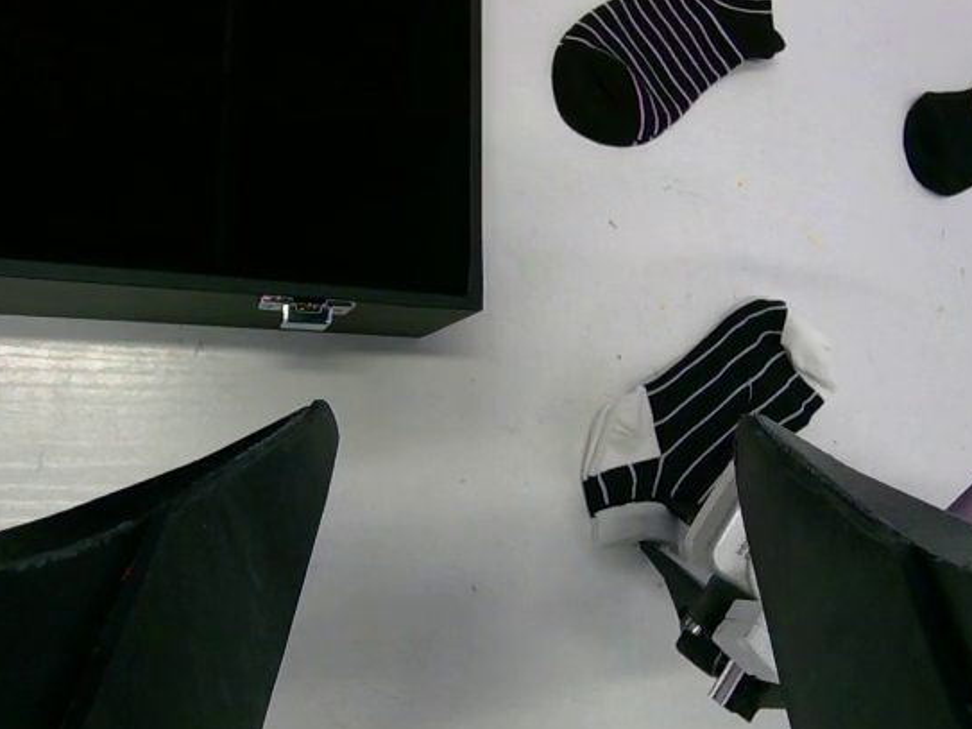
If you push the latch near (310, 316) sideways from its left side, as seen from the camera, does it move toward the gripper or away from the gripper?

toward the gripper

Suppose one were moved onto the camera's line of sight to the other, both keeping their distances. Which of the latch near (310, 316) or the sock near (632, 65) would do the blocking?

the latch

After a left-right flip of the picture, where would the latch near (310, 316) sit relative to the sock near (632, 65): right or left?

right

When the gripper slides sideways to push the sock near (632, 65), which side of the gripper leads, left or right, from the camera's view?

right

